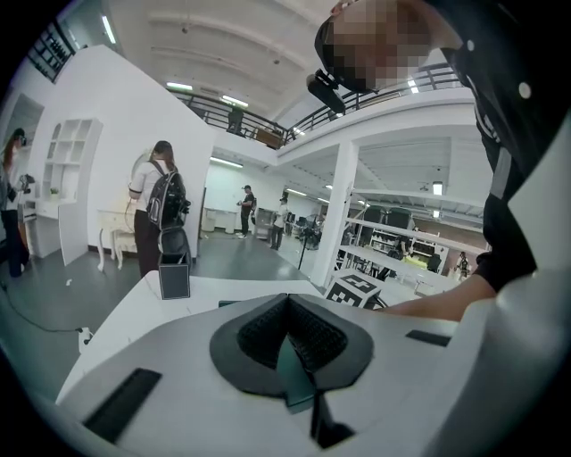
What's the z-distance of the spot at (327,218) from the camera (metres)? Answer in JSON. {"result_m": 2.016}
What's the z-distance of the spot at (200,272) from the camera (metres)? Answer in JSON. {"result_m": 1.704}
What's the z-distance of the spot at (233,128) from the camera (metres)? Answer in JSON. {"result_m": 3.156}
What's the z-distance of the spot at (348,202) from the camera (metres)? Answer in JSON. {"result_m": 1.897}
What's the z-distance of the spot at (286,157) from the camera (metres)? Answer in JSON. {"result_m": 3.265}
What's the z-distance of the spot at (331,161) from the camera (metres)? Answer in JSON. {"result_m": 3.166}
